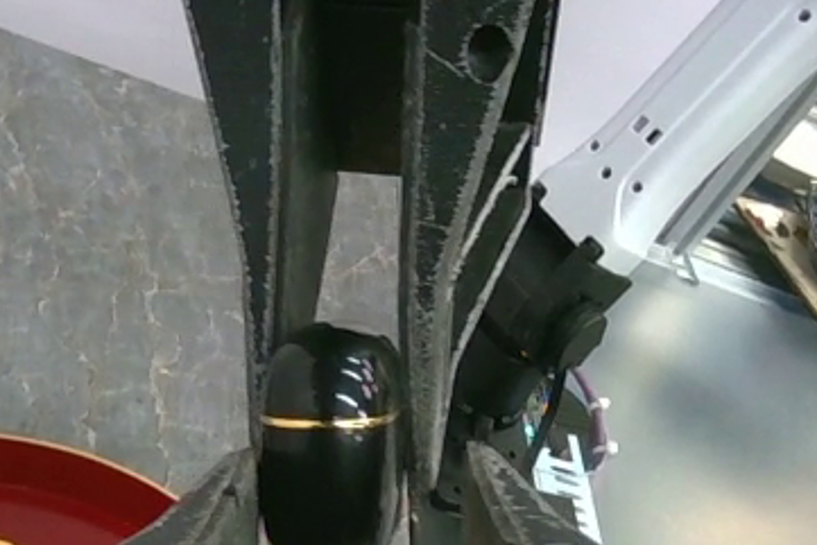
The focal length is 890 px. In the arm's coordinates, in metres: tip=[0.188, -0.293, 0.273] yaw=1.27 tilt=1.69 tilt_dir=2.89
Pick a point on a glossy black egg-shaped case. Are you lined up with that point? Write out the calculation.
Glossy black egg-shaped case: at (329, 464)
Going straight down, the gripper lands at: (360, 463)
Error right in the image ≈ -0.007 m
Error up in the image ≈ -0.006 m
Image right, in the arm's axes = (cos(yaw), sin(yaw)) = (cos(1.27), sin(1.27)) = (0.296, 0.955)
Image up, in the arm's axes = (-sin(yaw), cos(yaw)) = (-0.955, 0.296)
Move = error right · image right + error up · image up = -0.007 · (0.296, 0.955) + (-0.006) · (-0.955, 0.296) = (0.004, -0.008) m
Target = tip + move = (0.188, -0.293) + (0.004, -0.008) = (0.192, -0.301) m
Length of the move = √(0.004² + (-0.008)²) = 0.009 m
Lined up (within 0.02 m)? 0.009 < 0.02, so yes
